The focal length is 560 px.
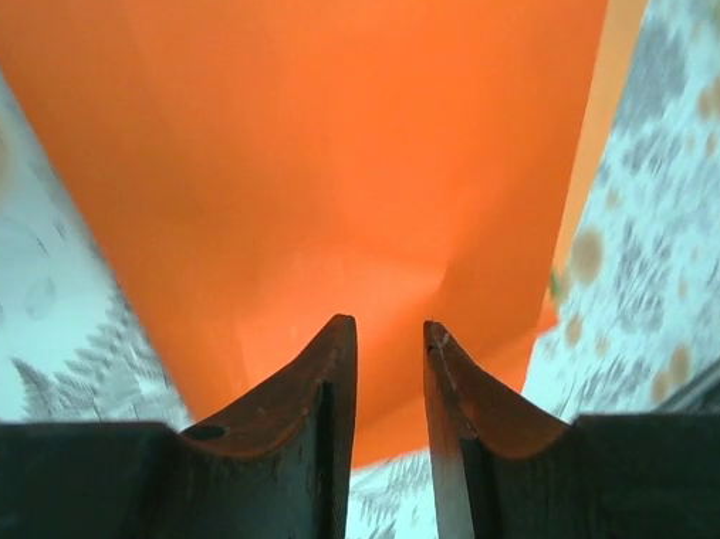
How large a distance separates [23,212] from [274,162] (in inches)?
3.53

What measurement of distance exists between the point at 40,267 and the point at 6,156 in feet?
0.124

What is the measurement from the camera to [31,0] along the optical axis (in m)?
0.181

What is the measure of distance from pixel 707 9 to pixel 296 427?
60.2 centimetres

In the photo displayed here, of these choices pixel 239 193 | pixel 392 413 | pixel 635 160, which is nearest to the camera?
pixel 239 193

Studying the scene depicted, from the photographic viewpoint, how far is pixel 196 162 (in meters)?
0.212

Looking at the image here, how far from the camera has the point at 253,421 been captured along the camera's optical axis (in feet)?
0.270

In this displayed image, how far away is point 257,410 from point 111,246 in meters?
0.145

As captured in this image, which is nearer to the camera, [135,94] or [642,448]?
[642,448]

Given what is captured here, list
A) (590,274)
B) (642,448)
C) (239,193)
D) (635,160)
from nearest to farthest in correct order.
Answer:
(642,448)
(239,193)
(590,274)
(635,160)

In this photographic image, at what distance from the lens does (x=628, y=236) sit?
423 millimetres

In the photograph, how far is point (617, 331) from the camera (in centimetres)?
41.6

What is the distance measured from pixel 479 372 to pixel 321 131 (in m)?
0.157

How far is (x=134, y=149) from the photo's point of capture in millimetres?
203

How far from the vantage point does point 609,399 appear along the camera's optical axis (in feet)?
1.349

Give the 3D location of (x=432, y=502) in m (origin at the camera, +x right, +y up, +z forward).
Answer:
(0.040, -0.128, 0.305)

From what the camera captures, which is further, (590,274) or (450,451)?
(590,274)

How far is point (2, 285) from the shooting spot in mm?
187

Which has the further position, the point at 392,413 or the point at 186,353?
the point at 392,413

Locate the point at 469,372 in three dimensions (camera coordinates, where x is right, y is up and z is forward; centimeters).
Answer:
(2.0, -1.9, 10.3)

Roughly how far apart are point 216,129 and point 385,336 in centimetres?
12.0

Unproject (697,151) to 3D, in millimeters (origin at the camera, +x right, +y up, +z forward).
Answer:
(311, 109, 492)

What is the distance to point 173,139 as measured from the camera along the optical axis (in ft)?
0.678
